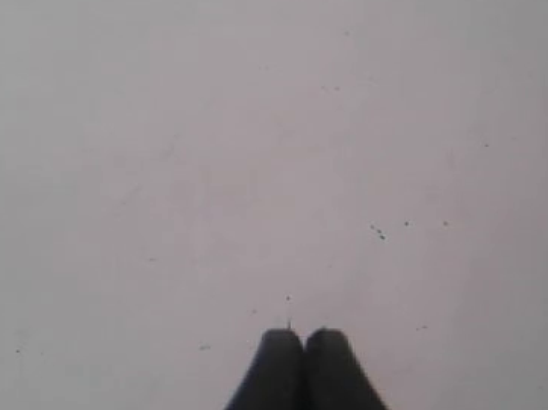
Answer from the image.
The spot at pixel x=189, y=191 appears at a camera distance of 0.34 m.
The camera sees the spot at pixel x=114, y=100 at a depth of 0.37 m.
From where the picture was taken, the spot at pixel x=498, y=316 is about 0.32 m away.
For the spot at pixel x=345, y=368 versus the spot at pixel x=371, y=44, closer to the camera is the spot at pixel x=345, y=368.
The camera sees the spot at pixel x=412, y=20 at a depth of 0.47 m.
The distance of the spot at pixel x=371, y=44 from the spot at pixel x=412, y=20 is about 0.04 m.
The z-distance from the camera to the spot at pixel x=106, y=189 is 0.33 m.
